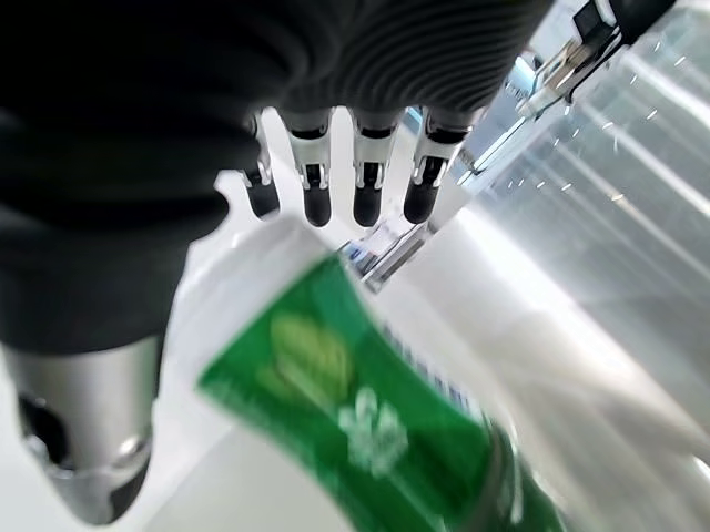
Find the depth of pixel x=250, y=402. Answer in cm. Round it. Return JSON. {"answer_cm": 10}
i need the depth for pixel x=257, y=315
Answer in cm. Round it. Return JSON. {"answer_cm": 11}
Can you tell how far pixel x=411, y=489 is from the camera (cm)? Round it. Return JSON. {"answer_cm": 10}
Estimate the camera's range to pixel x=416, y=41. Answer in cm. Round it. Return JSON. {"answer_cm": 6}
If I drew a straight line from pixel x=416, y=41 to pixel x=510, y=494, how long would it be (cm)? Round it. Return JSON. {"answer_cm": 12}
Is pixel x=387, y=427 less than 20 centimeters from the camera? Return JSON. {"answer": true}
